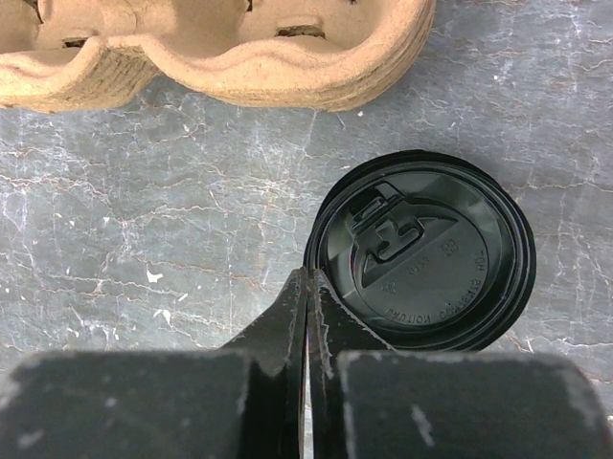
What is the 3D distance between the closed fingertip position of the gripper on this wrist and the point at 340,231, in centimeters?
3.5

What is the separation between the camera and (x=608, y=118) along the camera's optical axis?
0.587 ft

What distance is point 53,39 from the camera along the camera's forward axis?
0.20 metres

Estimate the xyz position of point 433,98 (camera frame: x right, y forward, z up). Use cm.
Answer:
(6.1, 19.6, 6.3)

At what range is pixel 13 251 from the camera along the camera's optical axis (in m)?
0.28

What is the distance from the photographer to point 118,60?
160mm

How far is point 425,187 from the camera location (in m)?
0.17

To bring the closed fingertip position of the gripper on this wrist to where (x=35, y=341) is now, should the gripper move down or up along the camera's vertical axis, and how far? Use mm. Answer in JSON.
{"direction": "down", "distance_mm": 61}

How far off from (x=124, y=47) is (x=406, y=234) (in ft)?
0.43

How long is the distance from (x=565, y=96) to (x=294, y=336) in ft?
0.57

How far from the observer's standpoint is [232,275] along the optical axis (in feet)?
0.78

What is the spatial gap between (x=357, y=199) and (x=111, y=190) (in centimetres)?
16.0

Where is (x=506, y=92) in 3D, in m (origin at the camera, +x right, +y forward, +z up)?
(0.092, 0.188, 0.063)

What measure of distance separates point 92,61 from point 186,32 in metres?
0.04

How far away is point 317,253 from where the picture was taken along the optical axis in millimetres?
182

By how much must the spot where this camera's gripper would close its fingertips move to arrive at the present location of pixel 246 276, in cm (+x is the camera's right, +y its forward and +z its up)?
(-3.4, 8.7, -1.0)

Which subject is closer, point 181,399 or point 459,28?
point 181,399

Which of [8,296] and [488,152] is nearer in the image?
[488,152]

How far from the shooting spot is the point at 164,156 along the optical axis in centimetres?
23.8

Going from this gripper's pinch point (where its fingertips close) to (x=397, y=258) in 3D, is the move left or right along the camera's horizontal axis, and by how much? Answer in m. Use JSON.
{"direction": "right", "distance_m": 0.038}

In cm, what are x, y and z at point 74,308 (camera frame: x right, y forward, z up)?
(-15.3, 27.3, -5.2)

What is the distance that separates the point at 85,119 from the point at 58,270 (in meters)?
0.10

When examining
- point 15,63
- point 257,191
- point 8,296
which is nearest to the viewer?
point 15,63

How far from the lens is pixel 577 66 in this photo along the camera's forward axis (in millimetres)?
179

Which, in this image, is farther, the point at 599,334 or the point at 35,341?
the point at 35,341

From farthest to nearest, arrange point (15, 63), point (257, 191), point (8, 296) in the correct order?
point (8, 296)
point (257, 191)
point (15, 63)

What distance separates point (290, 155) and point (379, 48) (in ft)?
0.33
